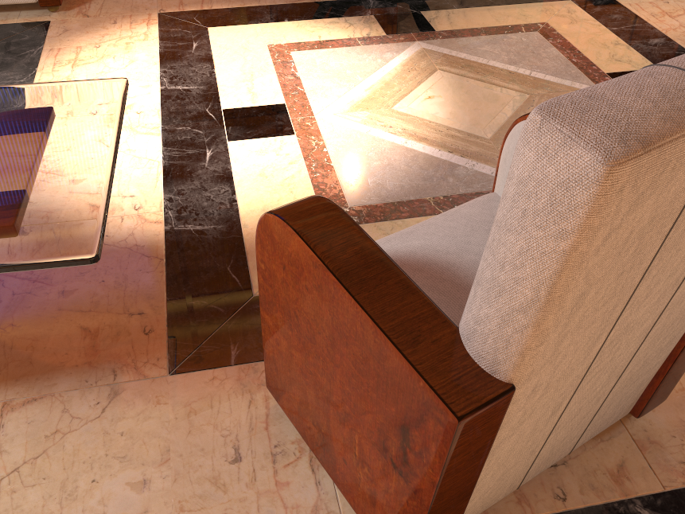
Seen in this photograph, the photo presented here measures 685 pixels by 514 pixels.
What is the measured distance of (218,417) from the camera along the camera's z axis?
1.59 meters

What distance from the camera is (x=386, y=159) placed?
7.88 ft

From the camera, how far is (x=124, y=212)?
84.9 inches

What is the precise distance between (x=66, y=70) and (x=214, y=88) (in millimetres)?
659

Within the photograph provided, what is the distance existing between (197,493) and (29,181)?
28.4 inches

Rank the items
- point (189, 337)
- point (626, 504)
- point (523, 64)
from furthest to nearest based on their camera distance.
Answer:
point (523, 64), point (189, 337), point (626, 504)

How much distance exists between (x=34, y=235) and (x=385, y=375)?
0.71m

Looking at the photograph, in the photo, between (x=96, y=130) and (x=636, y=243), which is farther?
(x=96, y=130)

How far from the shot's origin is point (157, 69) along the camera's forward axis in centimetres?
290

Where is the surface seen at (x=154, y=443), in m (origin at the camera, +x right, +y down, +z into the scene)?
(-0.41, 0.40, 1.54)

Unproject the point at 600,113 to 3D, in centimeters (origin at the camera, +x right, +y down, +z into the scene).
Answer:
(26, -15, 72)

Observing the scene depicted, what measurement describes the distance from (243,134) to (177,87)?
468 mm

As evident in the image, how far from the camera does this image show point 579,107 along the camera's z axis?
727 millimetres

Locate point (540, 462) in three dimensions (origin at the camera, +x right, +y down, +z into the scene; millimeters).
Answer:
(375, 388, 1366)

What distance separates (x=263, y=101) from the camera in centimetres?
270

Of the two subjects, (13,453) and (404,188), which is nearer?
(13,453)

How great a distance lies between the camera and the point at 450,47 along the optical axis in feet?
10.2

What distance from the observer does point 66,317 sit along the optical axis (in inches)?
71.5

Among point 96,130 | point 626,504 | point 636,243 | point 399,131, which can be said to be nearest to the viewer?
point 636,243

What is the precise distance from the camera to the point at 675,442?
1.56 m

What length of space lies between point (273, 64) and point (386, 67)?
1.58ft

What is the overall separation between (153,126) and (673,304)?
195 centimetres

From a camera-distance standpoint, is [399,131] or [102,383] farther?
[399,131]
